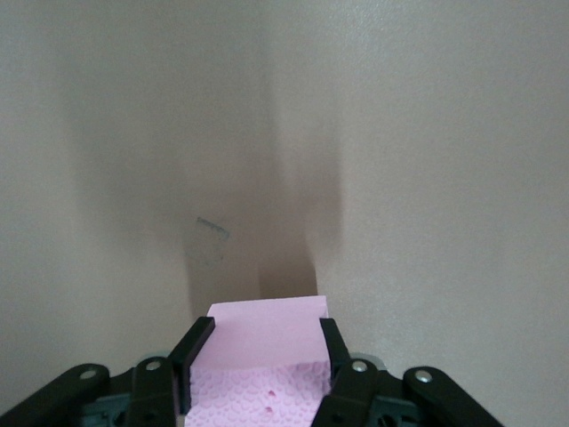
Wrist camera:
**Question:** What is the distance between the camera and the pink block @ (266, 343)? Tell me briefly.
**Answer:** Around 0.131 metres.

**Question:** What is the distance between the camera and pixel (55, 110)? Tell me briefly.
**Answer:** Around 0.186 metres.

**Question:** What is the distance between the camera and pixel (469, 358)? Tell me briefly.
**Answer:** Around 0.198 metres.

